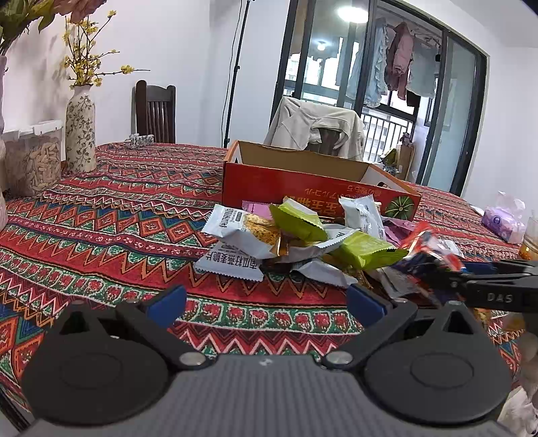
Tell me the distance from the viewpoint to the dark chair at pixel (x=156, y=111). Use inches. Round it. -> Roughly 38 in
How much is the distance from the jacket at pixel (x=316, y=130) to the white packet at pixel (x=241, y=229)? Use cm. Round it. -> Roughly 122 cm
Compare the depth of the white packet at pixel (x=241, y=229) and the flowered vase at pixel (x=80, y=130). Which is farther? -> The flowered vase
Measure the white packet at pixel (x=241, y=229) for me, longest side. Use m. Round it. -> Roughly 0.06 m
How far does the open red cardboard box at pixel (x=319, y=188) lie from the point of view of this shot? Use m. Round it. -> Roughly 0.35 m
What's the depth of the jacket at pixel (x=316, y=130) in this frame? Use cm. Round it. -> Roughly 128 cm
